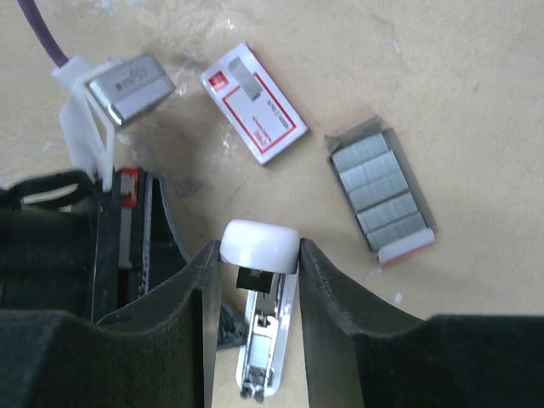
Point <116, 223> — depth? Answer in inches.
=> The camera is 6.6 inches from point <116, 223>.
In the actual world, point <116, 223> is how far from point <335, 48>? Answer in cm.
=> Just about 16.8 centimetres.
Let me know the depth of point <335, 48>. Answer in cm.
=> 23.4 centimetres, roughly.
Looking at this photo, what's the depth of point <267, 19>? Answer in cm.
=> It's roughly 23.8 centimetres from the lens.
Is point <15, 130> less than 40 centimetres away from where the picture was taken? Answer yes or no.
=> Yes.
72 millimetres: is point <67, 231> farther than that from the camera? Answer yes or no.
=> Yes.
